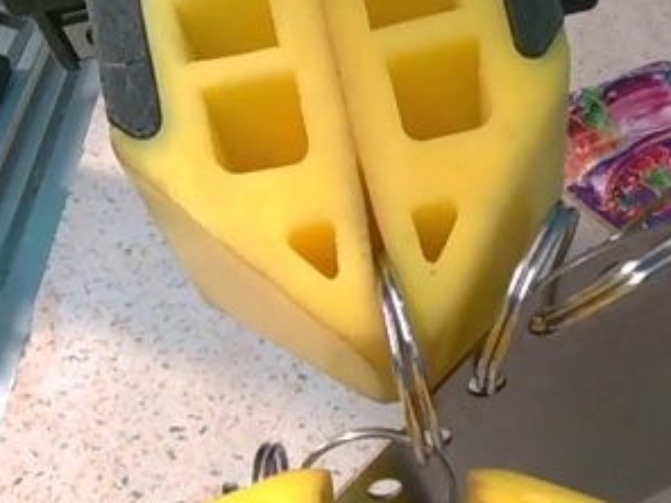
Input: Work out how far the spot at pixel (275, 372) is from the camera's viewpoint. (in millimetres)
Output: Approximately 369 millimetres.
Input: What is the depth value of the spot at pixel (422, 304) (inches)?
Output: It's roughly 3.6 inches from the lens.
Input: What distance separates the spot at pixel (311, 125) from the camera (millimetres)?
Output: The spot at pixel (311, 125) sits about 93 millimetres away.
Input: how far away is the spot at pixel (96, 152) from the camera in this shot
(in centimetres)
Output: I'd say 47.3 centimetres.
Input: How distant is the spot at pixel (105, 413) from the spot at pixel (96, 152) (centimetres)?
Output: Looks like 16.7 centimetres.
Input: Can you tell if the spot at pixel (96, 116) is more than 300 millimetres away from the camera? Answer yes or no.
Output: yes
